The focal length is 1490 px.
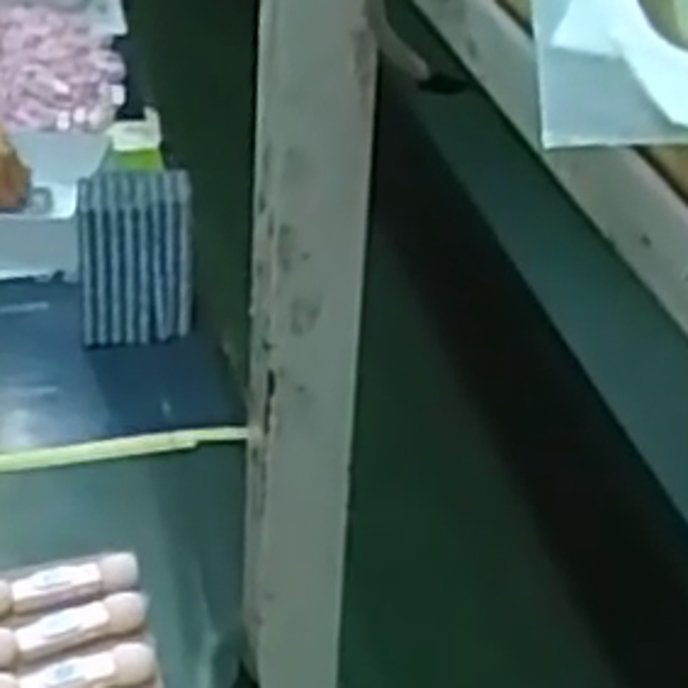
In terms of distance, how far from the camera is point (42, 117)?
1346 millimetres

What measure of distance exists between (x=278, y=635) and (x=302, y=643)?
13 mm

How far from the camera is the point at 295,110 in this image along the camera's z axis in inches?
22.78

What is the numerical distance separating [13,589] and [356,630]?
19.8cm

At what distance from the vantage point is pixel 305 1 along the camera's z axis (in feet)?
1.83

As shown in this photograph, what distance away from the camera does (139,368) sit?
3.451ft

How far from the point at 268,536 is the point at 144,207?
391 millimetres

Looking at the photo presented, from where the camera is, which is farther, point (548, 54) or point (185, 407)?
point (185, 407)

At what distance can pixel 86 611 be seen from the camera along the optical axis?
0.77 meters

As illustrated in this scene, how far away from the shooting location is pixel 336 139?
58.0cm

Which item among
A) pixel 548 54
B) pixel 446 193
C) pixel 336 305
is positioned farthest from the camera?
pixel 446 193

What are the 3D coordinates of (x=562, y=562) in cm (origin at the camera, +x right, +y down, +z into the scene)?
(13.0, 13.0, 90.9)

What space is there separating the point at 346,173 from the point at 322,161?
11 millimetres

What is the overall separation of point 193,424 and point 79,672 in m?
0.28

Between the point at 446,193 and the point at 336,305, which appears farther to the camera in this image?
the point at 446,193

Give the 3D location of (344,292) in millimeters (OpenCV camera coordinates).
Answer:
(0, -21, 624)

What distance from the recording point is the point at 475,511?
3.126 ft

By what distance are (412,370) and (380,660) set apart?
309mm

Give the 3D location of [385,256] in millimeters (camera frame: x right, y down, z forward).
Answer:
(32, -69, 1170)

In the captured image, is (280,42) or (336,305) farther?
(336,305)

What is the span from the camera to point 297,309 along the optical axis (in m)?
0.63

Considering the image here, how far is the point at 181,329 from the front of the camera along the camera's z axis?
108.8cm

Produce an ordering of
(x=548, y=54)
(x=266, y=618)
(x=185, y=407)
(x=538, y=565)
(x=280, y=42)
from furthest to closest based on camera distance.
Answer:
(x=185, y=407)
(x=538, y=565)
(x=266, y=618)
(x=280, y=42)
(x=548, y=54)
